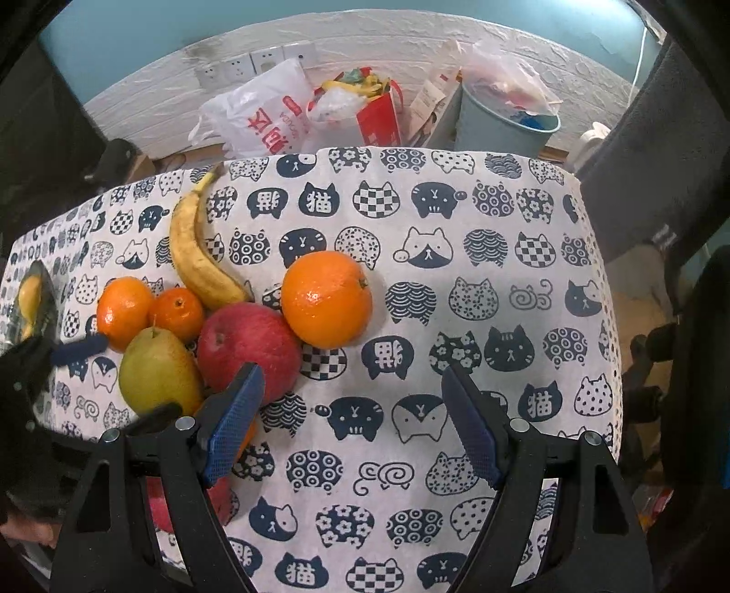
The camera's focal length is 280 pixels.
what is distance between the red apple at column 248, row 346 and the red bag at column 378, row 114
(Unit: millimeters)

526 millimeters

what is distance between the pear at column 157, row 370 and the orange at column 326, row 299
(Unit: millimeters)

119 millimeters

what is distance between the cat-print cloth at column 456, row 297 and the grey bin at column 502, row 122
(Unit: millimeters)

445 millimeters

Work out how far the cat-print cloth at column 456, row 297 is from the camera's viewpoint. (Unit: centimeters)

21.0 centimeters

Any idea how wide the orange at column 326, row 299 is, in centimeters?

5.8 centimeters

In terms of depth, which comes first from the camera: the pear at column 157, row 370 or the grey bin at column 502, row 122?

The pear

